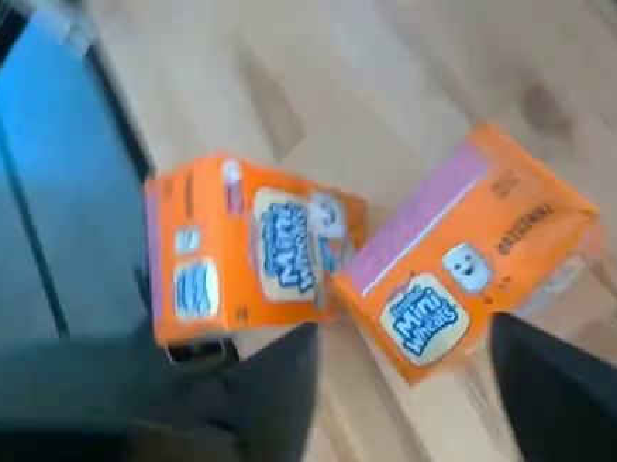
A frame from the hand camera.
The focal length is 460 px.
the orange box at (488, 241) horizontal side vs hand	right
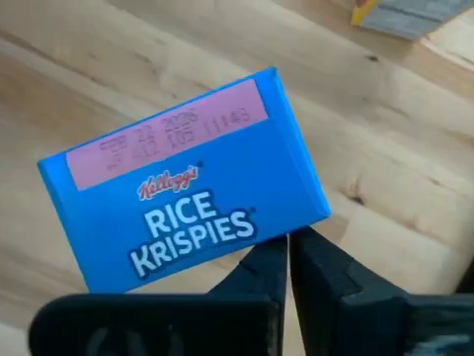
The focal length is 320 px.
the box at (194, 184) horizontal side vs hand	left
